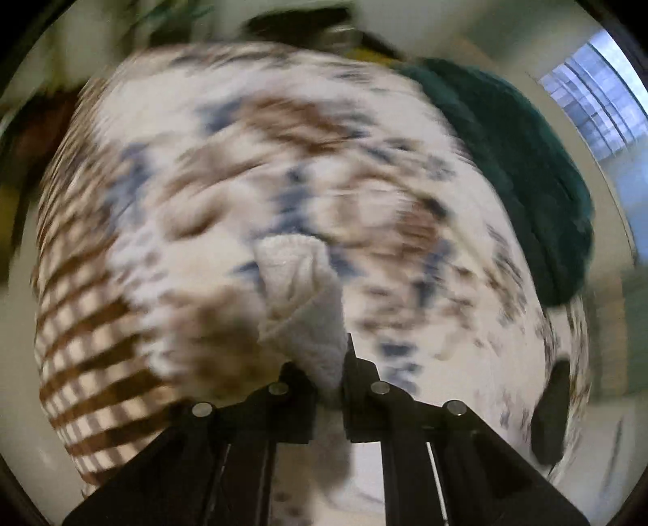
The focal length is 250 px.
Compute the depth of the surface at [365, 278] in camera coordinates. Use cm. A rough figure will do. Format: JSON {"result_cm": 20}
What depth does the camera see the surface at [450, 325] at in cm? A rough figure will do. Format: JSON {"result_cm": 24}
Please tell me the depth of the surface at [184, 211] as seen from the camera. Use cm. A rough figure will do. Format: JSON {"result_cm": 15}
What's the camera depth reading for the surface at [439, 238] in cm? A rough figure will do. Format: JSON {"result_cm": 28}
